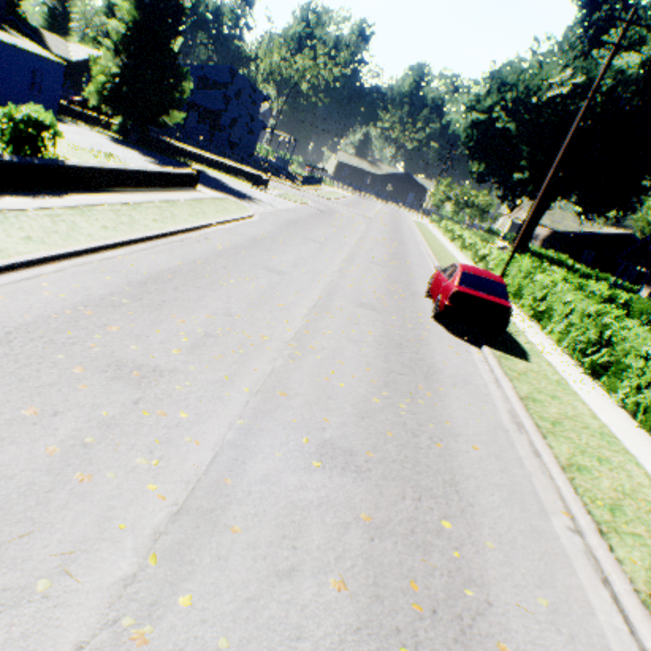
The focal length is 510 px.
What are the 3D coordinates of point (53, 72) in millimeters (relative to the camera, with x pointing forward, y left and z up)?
(32458, 18127, 16771)

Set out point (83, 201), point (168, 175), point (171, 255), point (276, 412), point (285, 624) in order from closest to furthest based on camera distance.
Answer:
point (285, 624)
point (276, 412)
point (171, 255)
point (83, 201)
point (168, 175)

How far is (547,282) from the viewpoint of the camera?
21.3m

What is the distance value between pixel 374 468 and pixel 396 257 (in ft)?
67.6

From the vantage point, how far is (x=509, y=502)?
21.4 feet

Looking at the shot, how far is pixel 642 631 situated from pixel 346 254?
17.2 meters

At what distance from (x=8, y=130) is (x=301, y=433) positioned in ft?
40.6

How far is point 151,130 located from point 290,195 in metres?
24.0

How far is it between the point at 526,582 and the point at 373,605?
6.42ft

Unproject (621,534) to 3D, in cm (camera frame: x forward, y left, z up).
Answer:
(662, -363, -261)

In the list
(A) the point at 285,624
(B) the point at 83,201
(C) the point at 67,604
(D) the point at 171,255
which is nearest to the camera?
(C) the point at 67,604

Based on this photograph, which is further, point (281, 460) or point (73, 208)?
point (73, 208)

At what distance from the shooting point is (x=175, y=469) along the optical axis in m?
4.65

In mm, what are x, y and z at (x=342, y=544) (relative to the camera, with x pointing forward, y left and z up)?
(4596, -142, -1999)

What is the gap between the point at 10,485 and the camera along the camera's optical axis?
12.2 ft

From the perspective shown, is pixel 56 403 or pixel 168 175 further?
pixel 168 175

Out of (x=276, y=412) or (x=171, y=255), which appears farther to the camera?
(x=171, y=255)

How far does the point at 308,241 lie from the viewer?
2069 cm

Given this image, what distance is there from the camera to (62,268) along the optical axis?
8401mm

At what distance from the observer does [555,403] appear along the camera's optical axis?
36.3ft

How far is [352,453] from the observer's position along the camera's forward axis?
6188 mm

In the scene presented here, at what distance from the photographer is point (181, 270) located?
35.4 ft

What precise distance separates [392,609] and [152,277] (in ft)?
24.6
